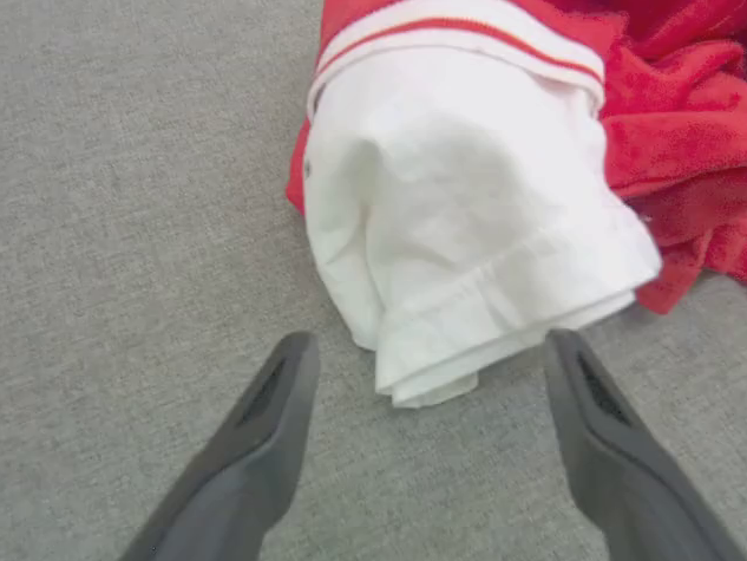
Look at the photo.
- Please report the distance between the lens and the sleeve. Give it in millimetres.
- ~122 mm
- The sleeve width in millimetres?
- ~77 mm
